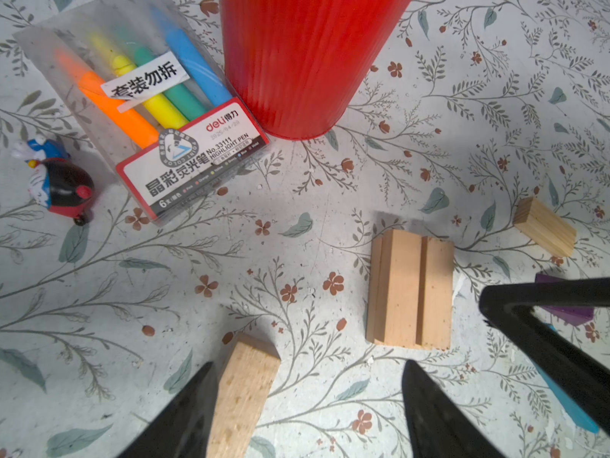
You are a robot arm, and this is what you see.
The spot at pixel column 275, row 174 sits 0.204 m from the camera.
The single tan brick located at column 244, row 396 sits 0.149 m from the camera.
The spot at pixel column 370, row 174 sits 0.224 m from the camera.
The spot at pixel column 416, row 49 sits 0.259 m from the camera.
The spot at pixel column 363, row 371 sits 0.195 m from the camera.
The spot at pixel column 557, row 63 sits 0.309 m from the camera.
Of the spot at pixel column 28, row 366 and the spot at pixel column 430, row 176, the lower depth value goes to the spot at pixel column 28, row 366.
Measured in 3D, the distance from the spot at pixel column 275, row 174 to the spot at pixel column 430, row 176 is 0.145 m.
